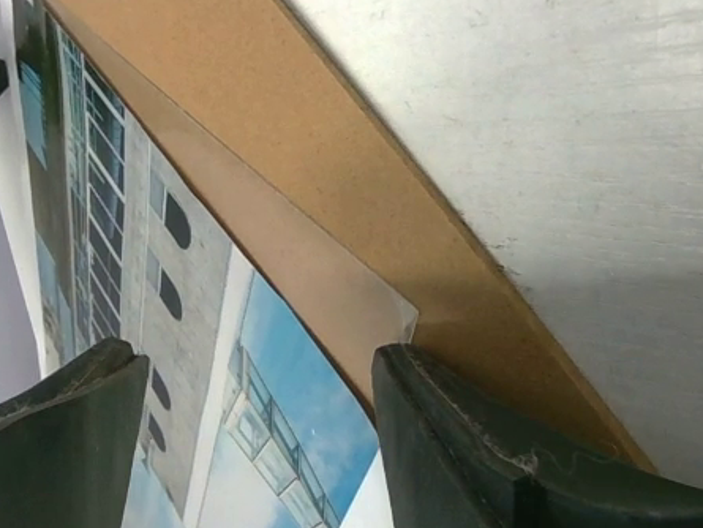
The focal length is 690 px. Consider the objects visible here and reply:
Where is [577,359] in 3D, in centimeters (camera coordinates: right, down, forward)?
(3.6, 1.5, 11.6)

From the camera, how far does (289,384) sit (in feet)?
0.627

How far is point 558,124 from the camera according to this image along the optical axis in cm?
10.6

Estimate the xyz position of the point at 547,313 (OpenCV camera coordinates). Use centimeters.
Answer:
(3.2, 0.8, 11.8)

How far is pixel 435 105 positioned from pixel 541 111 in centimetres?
2.2

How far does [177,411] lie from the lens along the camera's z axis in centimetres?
27.6

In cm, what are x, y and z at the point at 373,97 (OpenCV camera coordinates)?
(0.4, -3.3, 13.7)

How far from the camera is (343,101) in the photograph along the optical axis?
0.142m

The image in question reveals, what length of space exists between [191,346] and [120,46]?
107mm

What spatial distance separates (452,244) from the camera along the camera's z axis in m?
0.128

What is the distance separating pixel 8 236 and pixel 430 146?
477 mm

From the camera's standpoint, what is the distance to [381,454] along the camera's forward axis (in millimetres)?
150

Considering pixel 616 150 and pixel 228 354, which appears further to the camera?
pixel 228 354

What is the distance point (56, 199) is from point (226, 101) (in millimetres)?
205

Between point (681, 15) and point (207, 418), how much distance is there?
0.206 metres

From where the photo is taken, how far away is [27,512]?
0.078 metres

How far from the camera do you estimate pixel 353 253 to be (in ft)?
0.504

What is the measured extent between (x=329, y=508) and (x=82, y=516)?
10.1 centimetres

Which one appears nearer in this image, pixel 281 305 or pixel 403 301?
pixel 403 301

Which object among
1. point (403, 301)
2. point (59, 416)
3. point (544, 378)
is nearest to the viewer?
point (59, 416)

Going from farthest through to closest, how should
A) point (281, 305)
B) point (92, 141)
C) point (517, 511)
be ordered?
point (92, 141) → point (281, 305) → point (517, 511)

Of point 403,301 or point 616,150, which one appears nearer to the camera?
point 616,150

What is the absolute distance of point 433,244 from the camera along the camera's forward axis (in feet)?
0.435
